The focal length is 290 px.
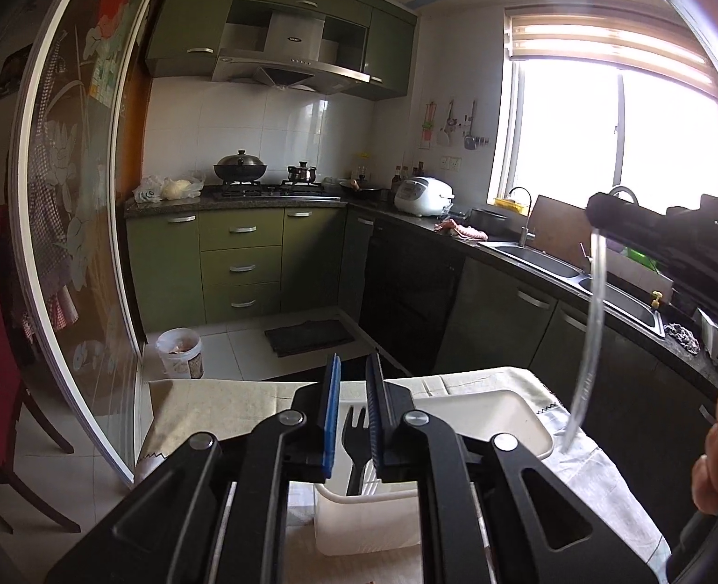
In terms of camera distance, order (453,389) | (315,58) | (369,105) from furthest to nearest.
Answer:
(369,105)
(315,58)
(453,389)

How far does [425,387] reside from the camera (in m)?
0.402

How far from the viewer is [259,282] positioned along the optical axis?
1591 millimetres

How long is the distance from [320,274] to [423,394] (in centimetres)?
146.3

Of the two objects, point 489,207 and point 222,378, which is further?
point 489,207

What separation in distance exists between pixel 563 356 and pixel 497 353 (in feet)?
0.871

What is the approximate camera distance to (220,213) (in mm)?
1303

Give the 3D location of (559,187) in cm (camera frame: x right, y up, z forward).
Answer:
(107.7, 55.8, 118.8)

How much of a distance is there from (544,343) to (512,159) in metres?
1.162

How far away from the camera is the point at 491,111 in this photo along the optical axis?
1309 mm

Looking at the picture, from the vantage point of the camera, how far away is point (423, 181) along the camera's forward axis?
4.698 feet

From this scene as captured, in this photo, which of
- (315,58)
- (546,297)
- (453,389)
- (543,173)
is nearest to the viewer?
(453,389)

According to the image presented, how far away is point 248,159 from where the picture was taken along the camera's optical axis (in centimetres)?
142.1

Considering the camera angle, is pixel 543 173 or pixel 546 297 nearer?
pixel 546 297

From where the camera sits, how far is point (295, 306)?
1801 millimetres

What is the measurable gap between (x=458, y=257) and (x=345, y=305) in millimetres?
949

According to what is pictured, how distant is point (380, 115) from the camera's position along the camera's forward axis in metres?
1.983

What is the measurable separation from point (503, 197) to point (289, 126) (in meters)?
1.500

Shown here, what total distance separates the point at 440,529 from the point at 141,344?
1.774 meters

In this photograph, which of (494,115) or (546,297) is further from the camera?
(494,115)

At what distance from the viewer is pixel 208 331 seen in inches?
60.75

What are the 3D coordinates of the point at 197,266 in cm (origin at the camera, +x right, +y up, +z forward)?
(-84.9, 13.7, 134.7)

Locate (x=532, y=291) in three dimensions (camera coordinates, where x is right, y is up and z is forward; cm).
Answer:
(56.4, 0.2, 81.2)
